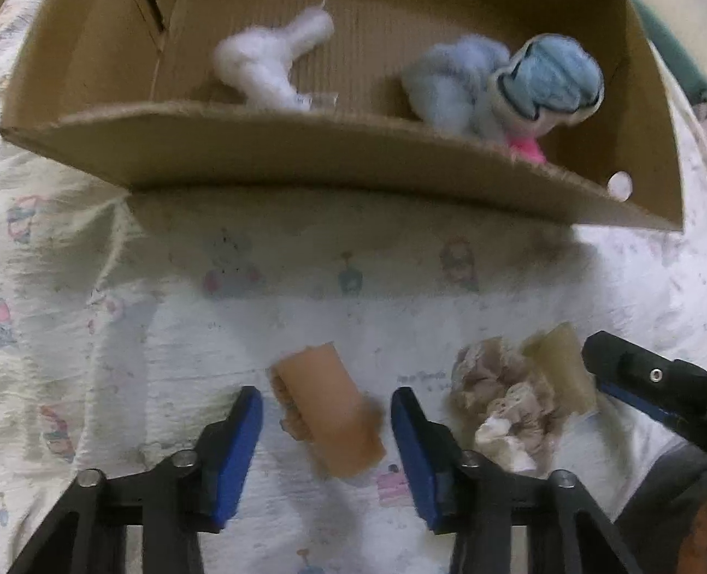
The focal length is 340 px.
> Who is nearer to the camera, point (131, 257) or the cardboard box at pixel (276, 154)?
the cardboard box at pixel (276, 154)
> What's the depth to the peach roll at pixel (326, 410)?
around 0.117 m
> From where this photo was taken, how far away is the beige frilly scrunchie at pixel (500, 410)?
around 0.120 m
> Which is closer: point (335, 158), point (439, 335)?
point (335, 158)
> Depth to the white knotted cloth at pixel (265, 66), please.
around 0.116 m
